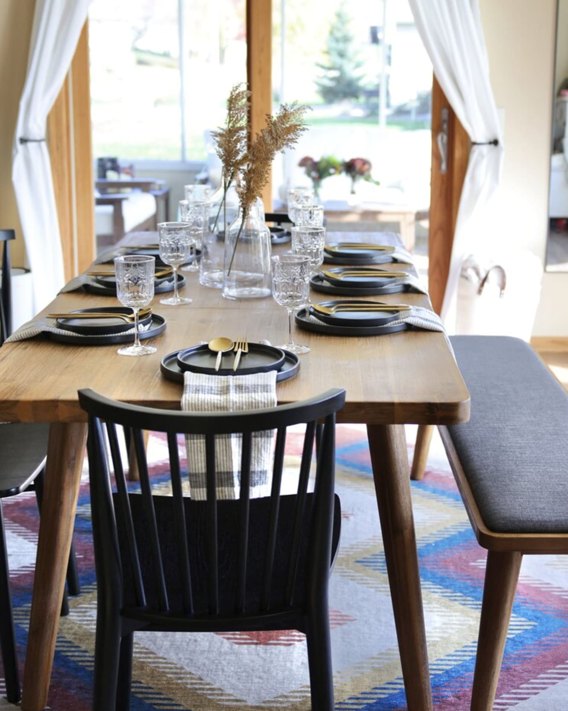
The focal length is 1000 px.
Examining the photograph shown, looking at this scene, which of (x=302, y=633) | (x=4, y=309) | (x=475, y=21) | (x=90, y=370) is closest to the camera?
(x=90, y=370)

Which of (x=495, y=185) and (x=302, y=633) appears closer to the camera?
(x=302, y=633)

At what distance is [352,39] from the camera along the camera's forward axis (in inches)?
190

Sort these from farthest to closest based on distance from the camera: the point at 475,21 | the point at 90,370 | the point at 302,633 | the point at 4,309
the point at 475,21 → the point at 4,309 → the point at 302,633 → the point at 90,370

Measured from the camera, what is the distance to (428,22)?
4.53 metres

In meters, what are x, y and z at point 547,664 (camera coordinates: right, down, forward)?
(0.60, 0.70, 2.30)

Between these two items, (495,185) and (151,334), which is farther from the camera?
(495,185)

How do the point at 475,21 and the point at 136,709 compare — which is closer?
the point at 136,709

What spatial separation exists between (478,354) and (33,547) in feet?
4.65

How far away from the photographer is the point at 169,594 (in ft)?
5.67

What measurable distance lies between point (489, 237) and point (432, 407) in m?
3.15

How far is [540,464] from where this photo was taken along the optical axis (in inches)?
85.7

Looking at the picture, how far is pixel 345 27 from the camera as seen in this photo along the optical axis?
4.81 m

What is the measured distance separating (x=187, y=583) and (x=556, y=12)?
12.5 feet

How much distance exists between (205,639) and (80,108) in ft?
10.5

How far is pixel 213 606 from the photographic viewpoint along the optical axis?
64.9 inches

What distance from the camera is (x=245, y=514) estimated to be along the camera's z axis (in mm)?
1572

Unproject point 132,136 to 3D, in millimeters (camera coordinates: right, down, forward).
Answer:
(-761, -1098, 4992)

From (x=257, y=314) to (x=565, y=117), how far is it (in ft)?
9.29

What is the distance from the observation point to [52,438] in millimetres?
2111

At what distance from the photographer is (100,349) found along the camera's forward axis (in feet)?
7.04

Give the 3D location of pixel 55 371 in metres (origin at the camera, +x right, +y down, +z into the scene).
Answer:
(-0.45, 0.03, 1.98)

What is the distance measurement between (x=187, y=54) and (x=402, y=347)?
3.24 metres
